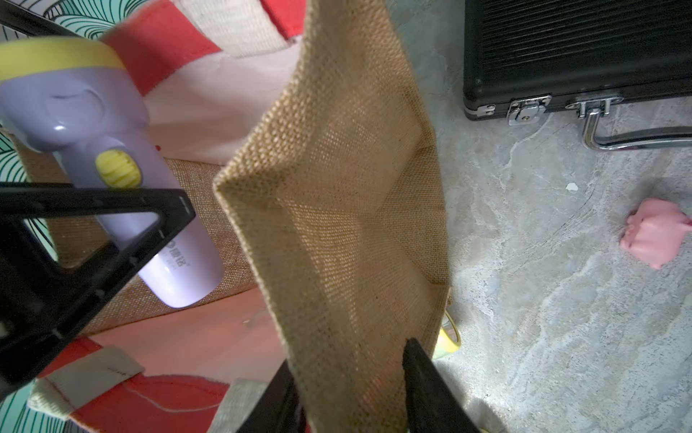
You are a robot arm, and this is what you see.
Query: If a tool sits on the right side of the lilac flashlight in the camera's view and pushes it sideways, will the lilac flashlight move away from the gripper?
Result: yes
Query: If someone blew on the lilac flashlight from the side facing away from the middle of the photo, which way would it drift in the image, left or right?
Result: right
